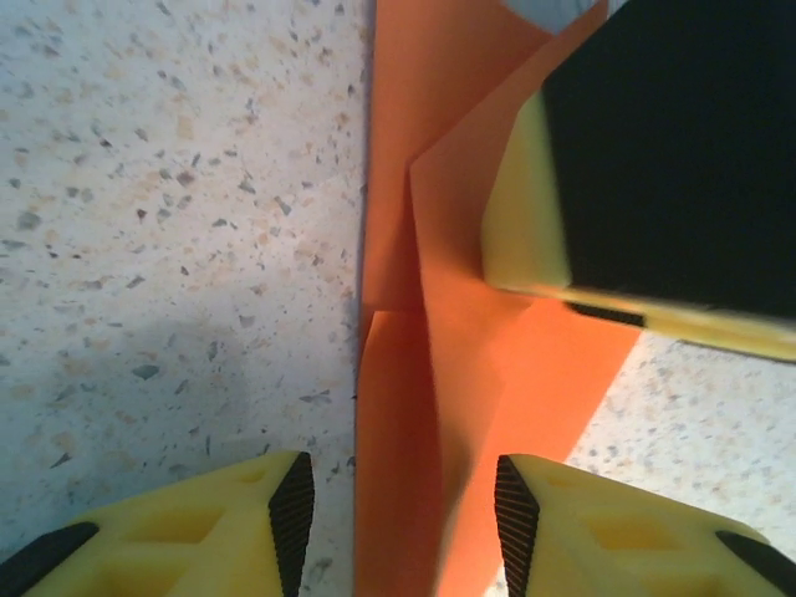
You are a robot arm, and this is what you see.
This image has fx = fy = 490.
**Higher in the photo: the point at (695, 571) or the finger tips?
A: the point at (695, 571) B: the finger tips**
B

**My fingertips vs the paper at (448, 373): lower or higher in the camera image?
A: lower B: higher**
A

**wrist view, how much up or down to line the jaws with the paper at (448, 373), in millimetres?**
2 mm up

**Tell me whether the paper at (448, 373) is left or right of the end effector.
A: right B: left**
A

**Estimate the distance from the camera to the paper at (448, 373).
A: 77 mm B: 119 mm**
B

